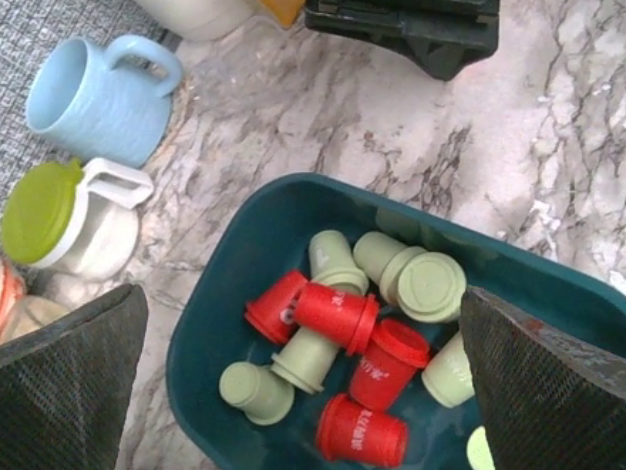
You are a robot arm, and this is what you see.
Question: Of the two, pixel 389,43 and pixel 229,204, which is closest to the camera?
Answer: pixel 389,43

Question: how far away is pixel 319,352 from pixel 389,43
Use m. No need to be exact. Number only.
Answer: 0.18

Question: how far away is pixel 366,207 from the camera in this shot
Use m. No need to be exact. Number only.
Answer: 0.30

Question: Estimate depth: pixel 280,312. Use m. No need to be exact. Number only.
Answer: 0.34

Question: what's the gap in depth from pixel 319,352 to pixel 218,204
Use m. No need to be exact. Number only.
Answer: 0.12

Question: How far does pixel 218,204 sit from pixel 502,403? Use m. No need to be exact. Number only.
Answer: 0.35

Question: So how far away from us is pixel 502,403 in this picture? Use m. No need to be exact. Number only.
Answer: 0.12

